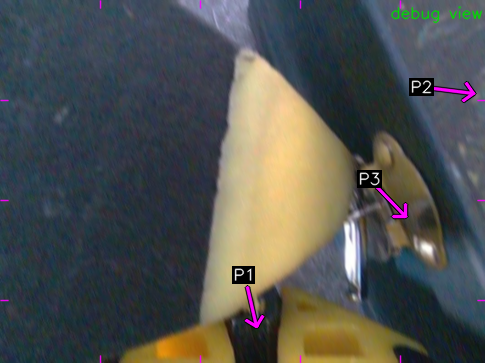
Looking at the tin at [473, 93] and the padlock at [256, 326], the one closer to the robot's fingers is the padlock.
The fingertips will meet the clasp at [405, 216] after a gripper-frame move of 2.5 cm to the right, 3.9 cm up and 1.7 cm back.
